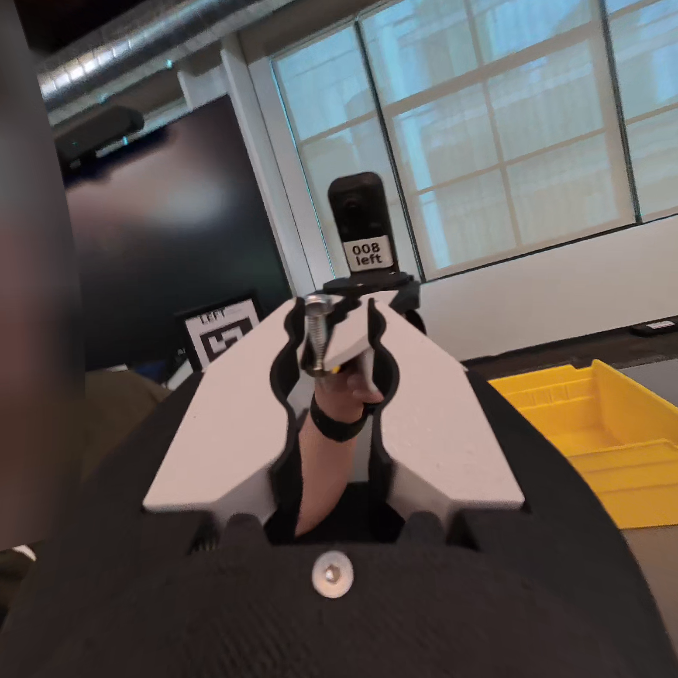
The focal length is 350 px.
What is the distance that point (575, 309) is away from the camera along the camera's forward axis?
265.2 centimetres

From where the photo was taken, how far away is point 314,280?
3.009m

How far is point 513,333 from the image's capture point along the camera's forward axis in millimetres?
2781

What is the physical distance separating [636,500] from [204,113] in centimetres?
173.0

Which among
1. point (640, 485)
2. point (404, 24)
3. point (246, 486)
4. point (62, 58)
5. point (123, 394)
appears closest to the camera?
point (246, 486)

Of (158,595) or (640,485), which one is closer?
(158,595)

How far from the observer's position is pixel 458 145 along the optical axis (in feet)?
8.620

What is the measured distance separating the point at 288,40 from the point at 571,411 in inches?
128.76

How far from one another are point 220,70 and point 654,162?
3.159 meters

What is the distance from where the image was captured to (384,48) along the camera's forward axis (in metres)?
2.565

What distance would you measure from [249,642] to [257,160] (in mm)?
2809

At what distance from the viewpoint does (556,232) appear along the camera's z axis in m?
2.624

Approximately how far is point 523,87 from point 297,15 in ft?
5.649

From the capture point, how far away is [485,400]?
0.280 feet

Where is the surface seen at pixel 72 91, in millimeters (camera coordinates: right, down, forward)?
(-1768, -1646, 2286)

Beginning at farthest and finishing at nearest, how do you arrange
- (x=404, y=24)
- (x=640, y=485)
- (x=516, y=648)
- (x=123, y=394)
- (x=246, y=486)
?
(x=404, y=24)
(x=123, y=394)
(x=640, y=485)
(x=246, y=486)
(x=516, y=648)

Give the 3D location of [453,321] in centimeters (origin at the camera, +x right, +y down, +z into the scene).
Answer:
(93.8, -14.7, 285.7)

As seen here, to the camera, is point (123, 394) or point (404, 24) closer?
point (123, 394)

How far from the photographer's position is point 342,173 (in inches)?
112.65

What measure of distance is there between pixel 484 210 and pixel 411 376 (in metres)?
3.004

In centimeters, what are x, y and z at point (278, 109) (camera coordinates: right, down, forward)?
(-47.8, -182.8, 273.9)

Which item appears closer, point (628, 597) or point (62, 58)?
point (628, 597)

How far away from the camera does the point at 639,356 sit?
2.252 meters
